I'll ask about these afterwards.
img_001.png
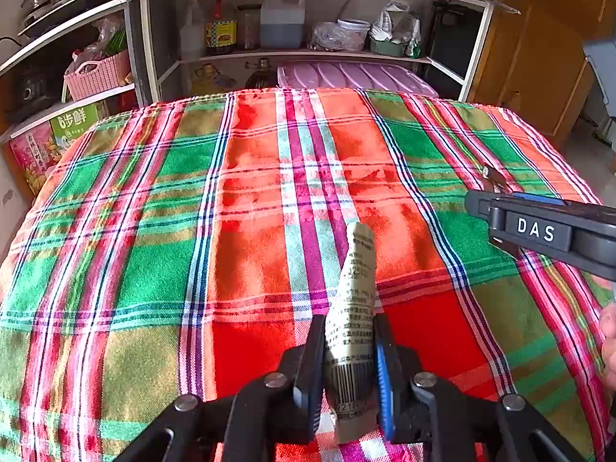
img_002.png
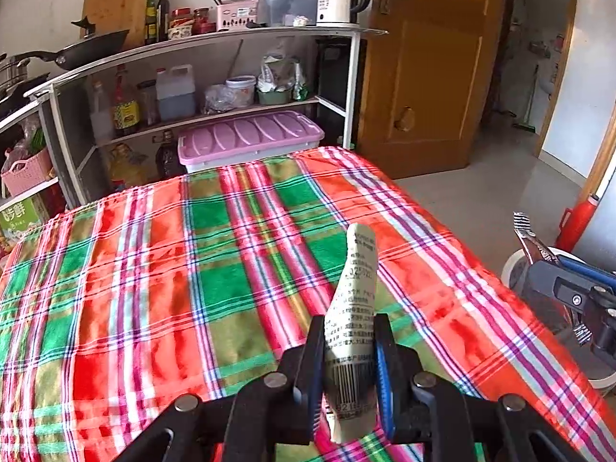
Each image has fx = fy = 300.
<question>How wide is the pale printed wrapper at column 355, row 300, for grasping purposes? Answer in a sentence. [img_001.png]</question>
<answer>My estimate is 0.017 m.</answer>
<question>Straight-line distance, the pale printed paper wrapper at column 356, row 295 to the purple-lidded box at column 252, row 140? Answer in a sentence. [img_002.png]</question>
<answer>I'd say 0.999 m.</answer>
